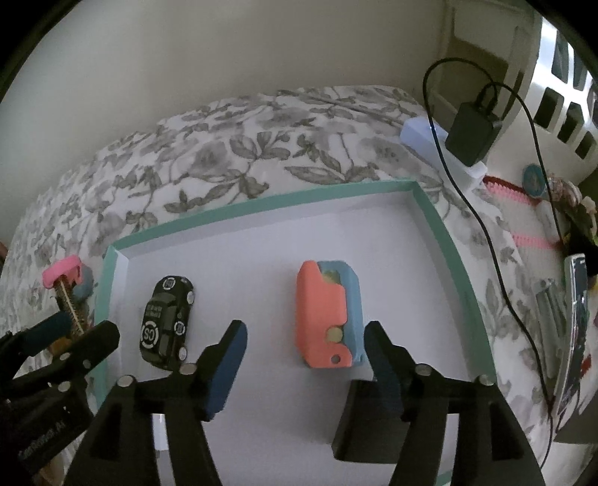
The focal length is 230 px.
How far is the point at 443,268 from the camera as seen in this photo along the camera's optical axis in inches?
6.34

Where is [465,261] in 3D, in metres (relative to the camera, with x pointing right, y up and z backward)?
(0.148, 0.002, -0.172)

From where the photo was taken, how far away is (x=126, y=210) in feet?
0.707

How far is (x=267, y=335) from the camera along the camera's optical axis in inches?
6.07

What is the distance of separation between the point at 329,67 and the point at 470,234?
16.07 inches

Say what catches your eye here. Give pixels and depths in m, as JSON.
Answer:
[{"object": "teal-rimmed cardboard tray", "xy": [437, 221], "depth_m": 0.160}, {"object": "black toy car", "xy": [165, 321], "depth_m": 0.135}, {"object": "orange-and-blue plastic block", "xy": [326, 314], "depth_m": 0.137}]

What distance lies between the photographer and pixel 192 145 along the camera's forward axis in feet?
0.872

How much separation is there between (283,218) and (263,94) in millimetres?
304

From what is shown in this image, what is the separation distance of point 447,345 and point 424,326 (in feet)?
0.085

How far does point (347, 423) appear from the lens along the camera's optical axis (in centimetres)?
10.4

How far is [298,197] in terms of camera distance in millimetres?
176

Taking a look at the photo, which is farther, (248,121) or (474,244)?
(248,121)

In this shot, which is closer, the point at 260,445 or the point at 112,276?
the point at 260,445

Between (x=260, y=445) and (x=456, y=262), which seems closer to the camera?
(x=260, y=445)

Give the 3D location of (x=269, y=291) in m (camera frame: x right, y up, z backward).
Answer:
(-0.025, -0.021, -0.168)

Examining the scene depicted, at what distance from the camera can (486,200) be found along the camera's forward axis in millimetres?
204

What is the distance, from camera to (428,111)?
164 mm

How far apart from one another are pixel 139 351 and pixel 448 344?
0.819ft
